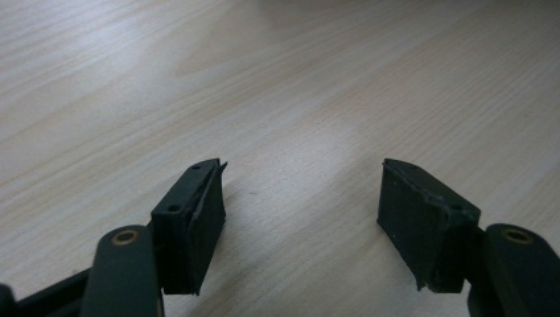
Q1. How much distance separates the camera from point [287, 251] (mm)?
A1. 103 millimetres.

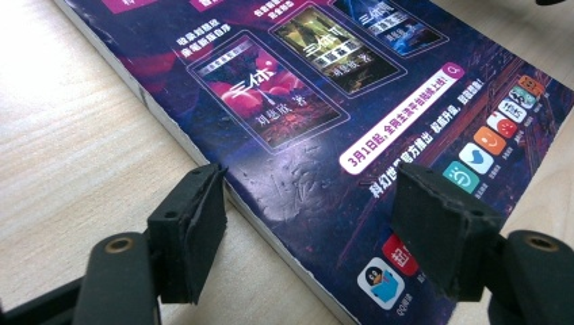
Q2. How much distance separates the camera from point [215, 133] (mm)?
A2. 113 millimetres.

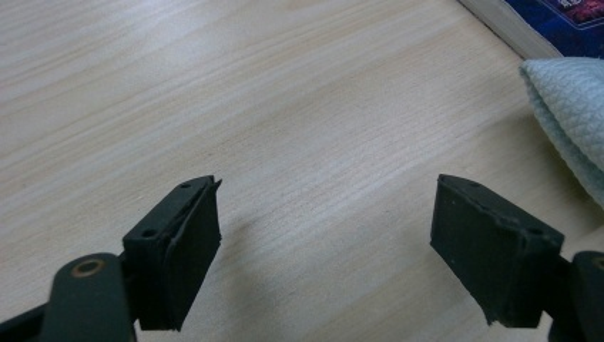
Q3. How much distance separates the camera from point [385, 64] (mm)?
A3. 143 millimetres.

